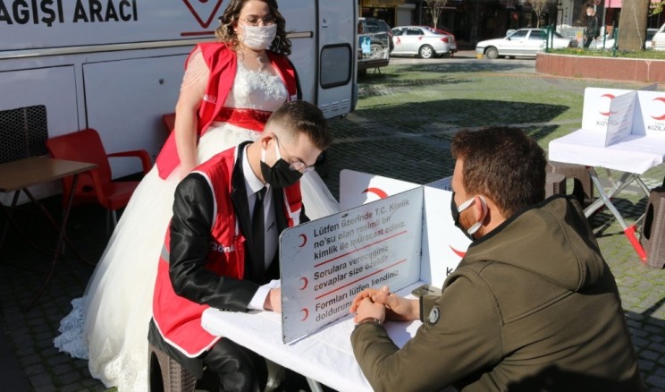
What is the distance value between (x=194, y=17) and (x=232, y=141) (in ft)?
9.55

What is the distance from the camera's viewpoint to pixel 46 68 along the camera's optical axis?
542 cm

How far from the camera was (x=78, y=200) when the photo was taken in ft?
18.7

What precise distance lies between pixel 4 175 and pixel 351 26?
16.5ft

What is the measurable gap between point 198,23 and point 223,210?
14.6 ft

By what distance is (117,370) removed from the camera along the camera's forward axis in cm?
375

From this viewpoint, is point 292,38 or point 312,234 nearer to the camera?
point 312,234

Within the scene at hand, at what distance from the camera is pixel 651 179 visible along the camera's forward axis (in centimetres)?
827

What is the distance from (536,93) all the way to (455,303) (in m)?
15.8

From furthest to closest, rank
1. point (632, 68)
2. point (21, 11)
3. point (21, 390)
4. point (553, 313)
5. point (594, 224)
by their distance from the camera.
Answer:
point (632, 68)
point (594, 224)
point (21, 11)
point (21, 390)
point (553, 313)

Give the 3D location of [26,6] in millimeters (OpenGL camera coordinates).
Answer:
(-2275, 1405, -5164)

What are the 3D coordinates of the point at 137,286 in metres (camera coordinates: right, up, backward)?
(-1.10, -0.51, -3.93)

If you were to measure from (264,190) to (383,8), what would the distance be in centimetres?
3906

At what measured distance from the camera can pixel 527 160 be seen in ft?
6.23

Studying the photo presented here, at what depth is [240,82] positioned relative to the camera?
4051 mm

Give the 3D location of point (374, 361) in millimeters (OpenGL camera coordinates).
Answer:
(125, -486, -2049)

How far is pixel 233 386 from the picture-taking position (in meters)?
2.58

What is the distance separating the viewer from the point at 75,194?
5.65m

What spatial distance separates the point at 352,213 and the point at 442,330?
2.64 feet

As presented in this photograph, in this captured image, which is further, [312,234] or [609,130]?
[609,130]

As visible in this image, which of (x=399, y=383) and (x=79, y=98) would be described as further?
(x=79, y=98)

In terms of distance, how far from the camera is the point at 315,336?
238 cm

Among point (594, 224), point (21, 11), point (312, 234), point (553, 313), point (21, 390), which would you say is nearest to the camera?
point (553, 313)
